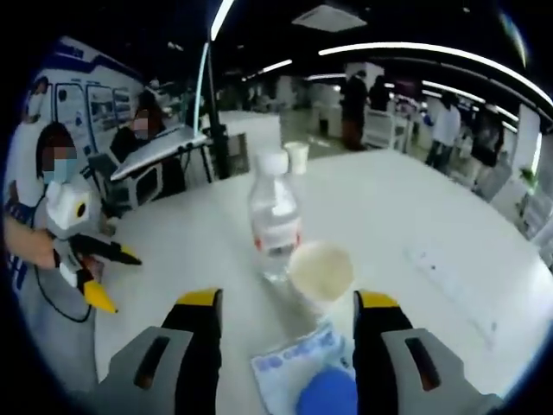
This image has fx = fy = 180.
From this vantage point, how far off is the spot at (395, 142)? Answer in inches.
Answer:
Around 81.9 inches.
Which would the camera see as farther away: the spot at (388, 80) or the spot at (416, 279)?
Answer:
The spot at (388, 80).
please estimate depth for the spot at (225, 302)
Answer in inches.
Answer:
Around 8.5 inches.
